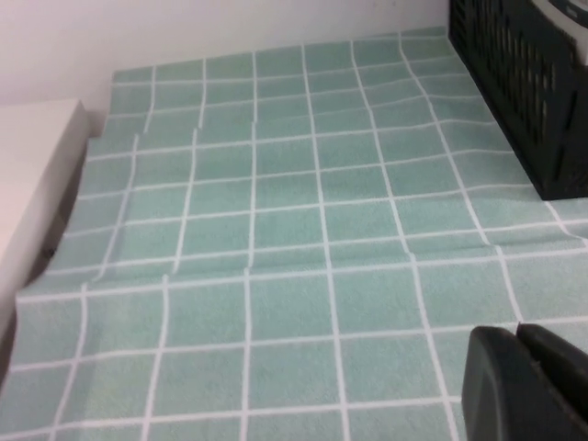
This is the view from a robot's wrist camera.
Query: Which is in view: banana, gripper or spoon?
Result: gripper
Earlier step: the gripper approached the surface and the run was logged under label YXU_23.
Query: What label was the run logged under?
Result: The run was logged under label YXU_23.
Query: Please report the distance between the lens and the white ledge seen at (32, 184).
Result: About 49.0 cm
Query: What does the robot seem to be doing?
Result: moving over a green surface
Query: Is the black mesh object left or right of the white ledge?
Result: right
